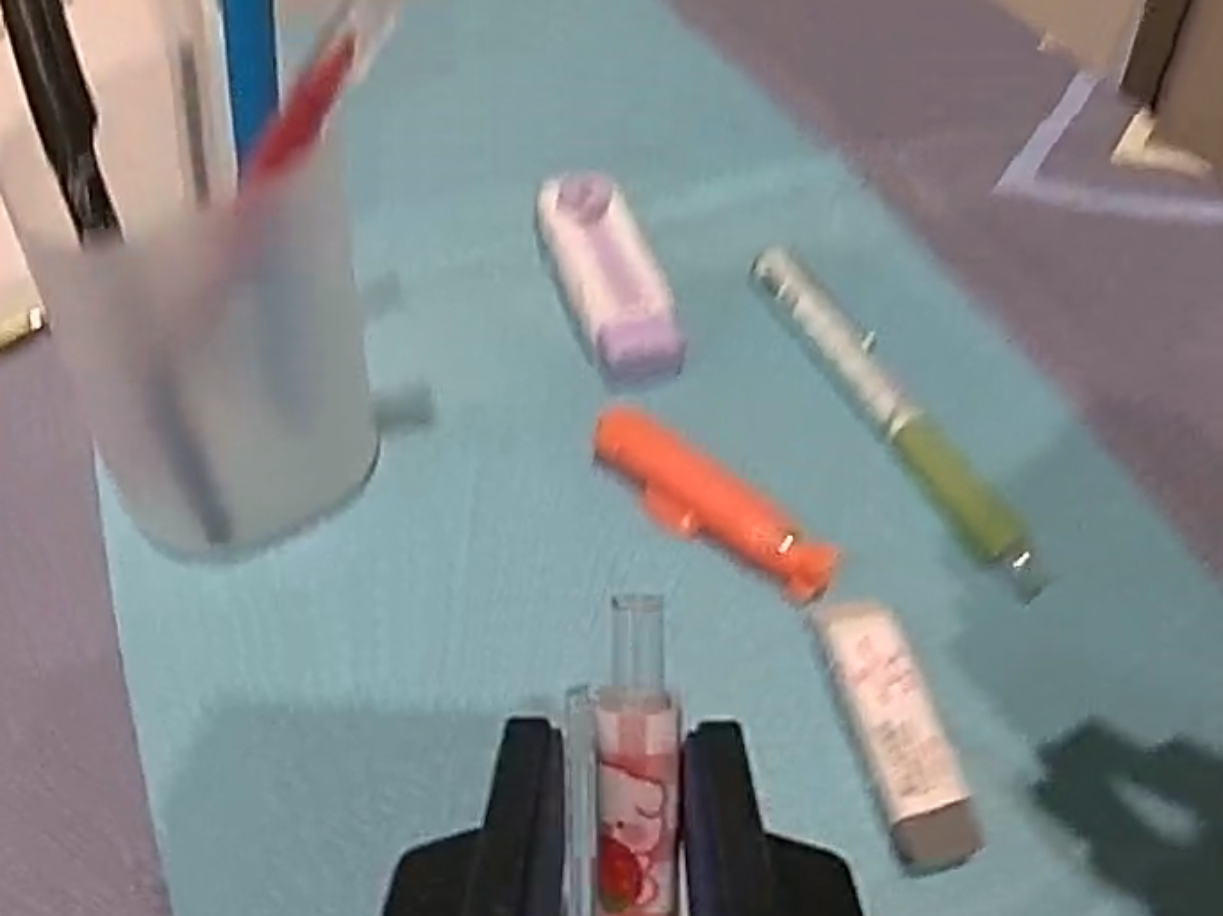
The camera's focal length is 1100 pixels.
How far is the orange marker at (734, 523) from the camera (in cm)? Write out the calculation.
Real size ≈ 6.9 cm
Opposite edges: (594, 428), (830, 588)
Size in pixels = √((830 - 594)² + (588 - 428)²) = 285 px
Depth = focal length · real size / size in pixels = 1100 · 6.9 / 285 = 26.6 cm
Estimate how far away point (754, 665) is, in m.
0.234
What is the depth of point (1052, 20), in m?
0.800
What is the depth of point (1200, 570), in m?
0.254
